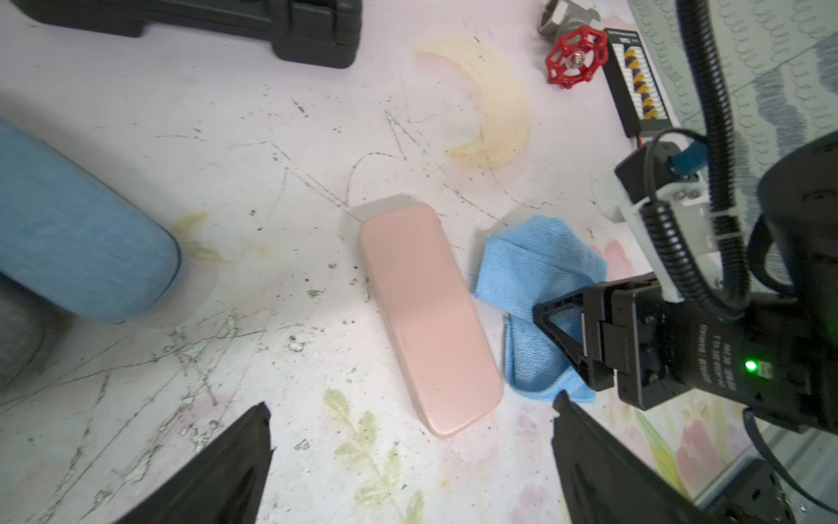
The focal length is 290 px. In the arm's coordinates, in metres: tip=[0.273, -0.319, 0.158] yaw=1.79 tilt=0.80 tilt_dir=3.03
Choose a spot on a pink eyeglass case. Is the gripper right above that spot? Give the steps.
Pink eyeglass case: pixel (431, 318)
Where the gripper would land: (355, 377)
Gap right in the image: about 0.051 m
Gap up in the image: about 0.040 m
Image right, in the arm's axes = (cos(yaw), sin(yaw)) = (cos(1.79), sin(1.79)) = (-0.217, 0.976)
Image up, in the arm's axes = (-sin(yaw), cos(yaw)) = (-0.976, -0.217)
Move = gap right * image right + gap up * image up = 0.051 * (-0.217, 0.976) + 0.040 * (-0.976, -0.217) = (-0.050, 0.041) m
Goal = tip + move = (0.273, -0.319) + (-0.050, 0.041) = (0.223, -0.278) m
Distance to move = sqrt((-0.050)^2 + 0.041^2) = 0.065 m
Lined up (within 0.02 m)? 0.065 >= 0.02, so no
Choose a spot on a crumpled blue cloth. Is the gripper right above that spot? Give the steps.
Crumpled blue cloth: pixel (539, 268)
Where the gripper would land: (355, 377)
Gap right in the image: about 0.166 m
Gap up in the image: about 0.087 m
Image right, in the arm's axes = (cos(yaw), sin(yaw)) = (cos(1.79), sin(1.79)) = (-0.217, 0.976)
Image up, in the arm's axes = (-sin(yaw), cos(yaw)) = (-0.976, -0.217)
Move = gap right * image right + gap up * image up = 0.166 * (-0.217, 0.976) + 0.087 * (-0.976, -0.217) = (-0.121, 0.143) m
Goal = tip + move = (0.273, -0.319) + (-0.121, 0.143) = (0.152, -0.176) m
Distance to move = sqrt((-0.121)^2 + 0.143^2) = 0.187 m
Lined up (within 0.02 m)? 0.187 >= 0.02, so no
